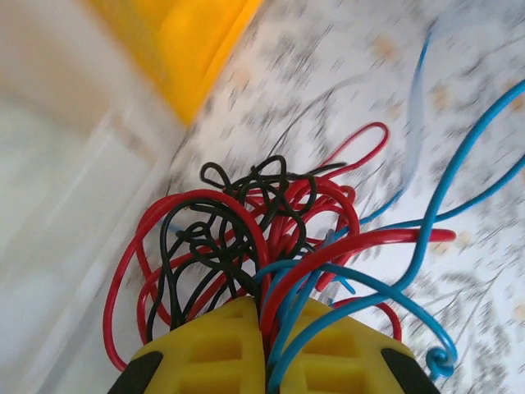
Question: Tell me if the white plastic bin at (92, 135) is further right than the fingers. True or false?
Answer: false

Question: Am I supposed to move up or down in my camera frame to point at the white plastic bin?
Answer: Up, in the camera frame.

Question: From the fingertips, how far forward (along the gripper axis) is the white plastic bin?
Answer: Roughly 6 cm.

